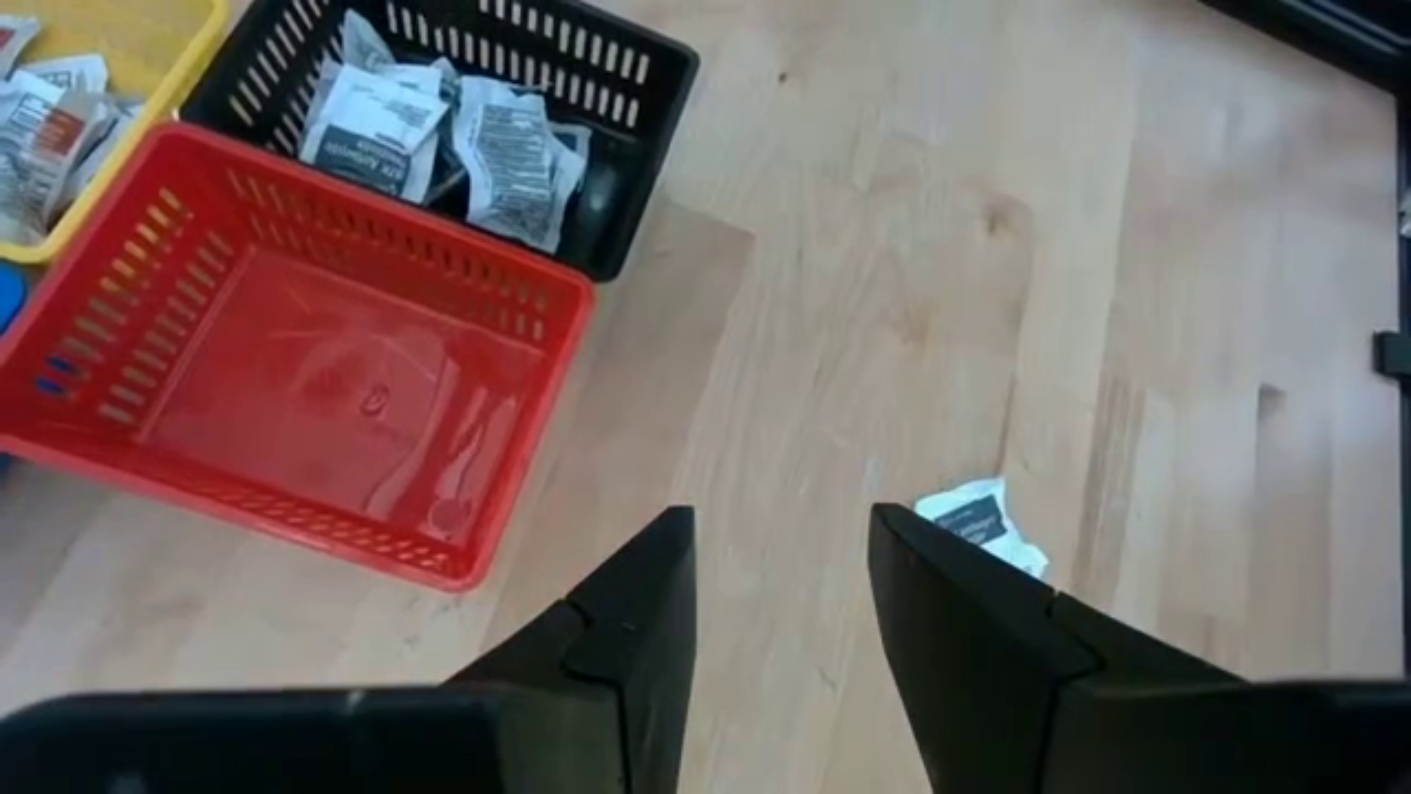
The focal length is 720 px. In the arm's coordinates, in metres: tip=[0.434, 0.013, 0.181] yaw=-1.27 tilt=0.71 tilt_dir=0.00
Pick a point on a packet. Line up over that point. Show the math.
Packet: pixel (369, 142)
Where the gripper would land: (623, 599)
Offset right in the image ≈ -0.108 m
Offset up in the image ≈ 0.164 m
Image right, in the arm's axes = (cos(yaw), sin(yaw)) = (cos(-1.27), sin(-1.27)) = (0.296, -0.955)
Image up, in the arm's axes = (-sin(yaw), cos(yaw)) = (0.955, 0.296)
Move = offset right × image right + offset up × image up = -0.108 × (0.296, -0.955) + 0.164 × (0.955, 0.296) = (0.125, 0.152) m
New position = tip + move = (0.434, 0.013) + (0.125, 0.152) = (0.559, 0.165) m
Length of the move = √(0.125² + 0.152²) = 0.197 m
Already lined up (within 0.02 m)? 0.197 ≥ 0.02, so no
